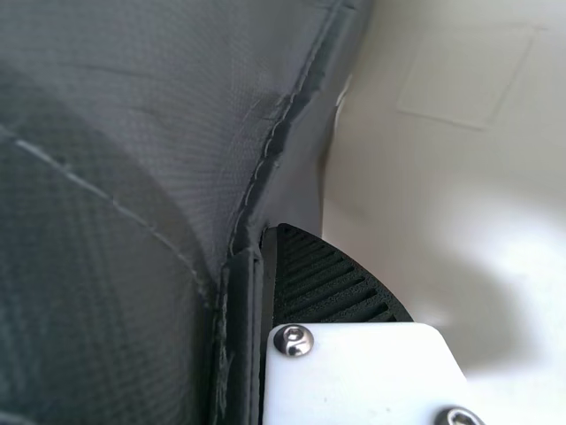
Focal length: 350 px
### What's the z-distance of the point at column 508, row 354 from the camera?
15.4cm

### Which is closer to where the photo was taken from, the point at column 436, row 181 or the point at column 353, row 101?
The point at column 436, row 181

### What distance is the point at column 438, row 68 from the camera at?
20.4cm

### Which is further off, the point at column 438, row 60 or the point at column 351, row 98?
The point at column 351, row 98

